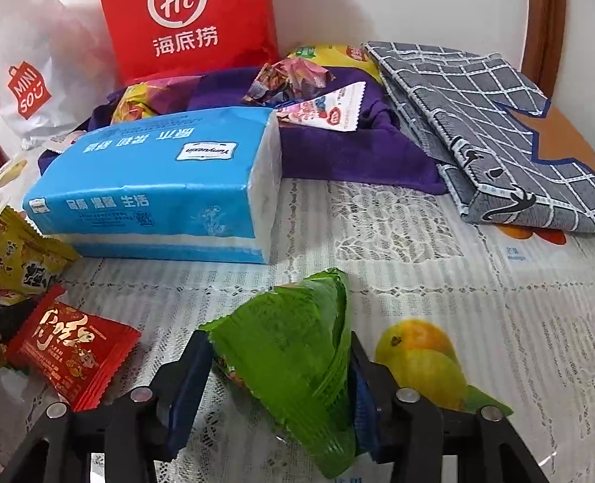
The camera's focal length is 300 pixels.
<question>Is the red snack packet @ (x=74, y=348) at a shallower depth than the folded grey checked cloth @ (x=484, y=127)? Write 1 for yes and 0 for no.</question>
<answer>1</answer>
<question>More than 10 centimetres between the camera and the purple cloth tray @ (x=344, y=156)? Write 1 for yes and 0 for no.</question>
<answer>1</answer>
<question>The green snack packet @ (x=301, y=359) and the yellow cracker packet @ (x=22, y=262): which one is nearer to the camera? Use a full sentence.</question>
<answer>Looking at the green snack packet @ (x=301, y=359) and the yellow cracker packet @ (x=22, y=262), what sits nearer the lens is the green snack packet.</answer>
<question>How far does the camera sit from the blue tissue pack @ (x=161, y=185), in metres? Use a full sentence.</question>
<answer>The depth of the blue tissue pack @ (x=161, y=185) is 0.118 metres.</answer>
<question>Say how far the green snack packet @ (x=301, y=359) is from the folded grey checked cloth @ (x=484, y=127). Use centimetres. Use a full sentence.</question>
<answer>The vector from the green snack packet @ (x=301, y=359) to the folded grey checked cloth @ (x=484, y=127) has a length of 27.5 centimetres.</answer>
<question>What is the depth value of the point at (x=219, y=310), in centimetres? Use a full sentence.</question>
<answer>The depth of the point at (x=219, y=310) is 13.7 centimetres.</answer>
